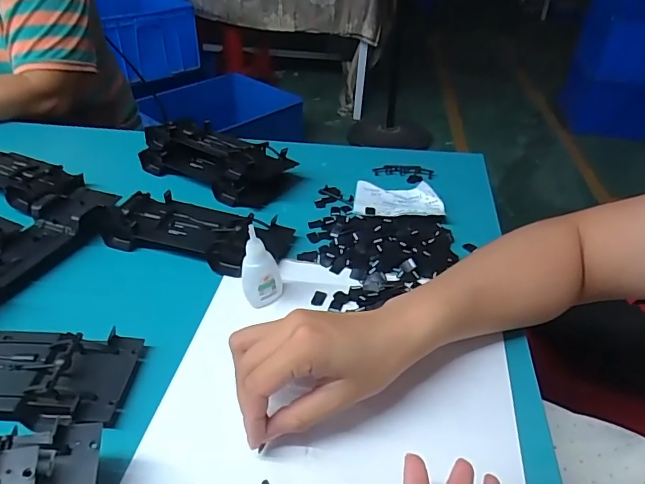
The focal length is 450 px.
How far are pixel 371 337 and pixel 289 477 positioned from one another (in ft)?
0.347

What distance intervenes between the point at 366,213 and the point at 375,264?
0.250 feet

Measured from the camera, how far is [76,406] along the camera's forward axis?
0.321 meters

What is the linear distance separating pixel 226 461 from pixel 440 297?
0.183 metres

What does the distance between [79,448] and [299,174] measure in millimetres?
396

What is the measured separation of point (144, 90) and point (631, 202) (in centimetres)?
205.2

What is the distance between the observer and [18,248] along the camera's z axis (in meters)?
0.450

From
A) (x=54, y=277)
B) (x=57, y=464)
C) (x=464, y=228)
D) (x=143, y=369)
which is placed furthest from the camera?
(x=464, y=228)

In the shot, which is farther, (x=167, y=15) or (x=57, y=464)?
(x=167, y=15)

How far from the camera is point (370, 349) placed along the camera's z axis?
28.6 centimetres

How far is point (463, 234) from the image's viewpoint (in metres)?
0.492

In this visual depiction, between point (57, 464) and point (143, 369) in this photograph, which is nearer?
point (57, 464)

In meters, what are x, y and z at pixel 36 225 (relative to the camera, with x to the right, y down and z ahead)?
(-0.304, -0.018, 0.482)

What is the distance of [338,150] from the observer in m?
0.632

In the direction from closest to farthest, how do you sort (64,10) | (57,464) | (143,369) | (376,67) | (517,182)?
(57,464), (143,369), (64,10), (517,182), (376,67)

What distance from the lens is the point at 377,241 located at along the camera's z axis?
1.521 ft

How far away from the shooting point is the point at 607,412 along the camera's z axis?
58.9cm

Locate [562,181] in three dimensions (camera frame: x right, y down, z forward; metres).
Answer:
(1.110, -0.281, 2.090)

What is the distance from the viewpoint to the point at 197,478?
11.47 inches

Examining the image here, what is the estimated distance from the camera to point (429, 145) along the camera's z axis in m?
2.635

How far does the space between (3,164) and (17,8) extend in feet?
0.958

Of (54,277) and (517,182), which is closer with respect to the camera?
(54,277)

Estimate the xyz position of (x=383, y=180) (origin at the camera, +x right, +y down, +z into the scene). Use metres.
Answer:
(0.078, -0.078, 0.573)
